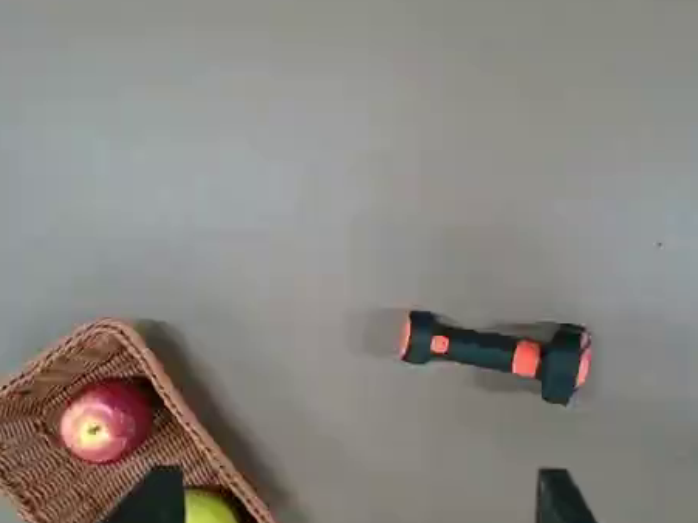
How far does the camera sit from the spot at 195,44?
Answer: About 61.9 cm.
How far does the camera sit from the spot at 85,5?
Answer: About 62.5 cm.
How far does the camera sit from the spot at 615,376?
Answer: About 59.7 cm.
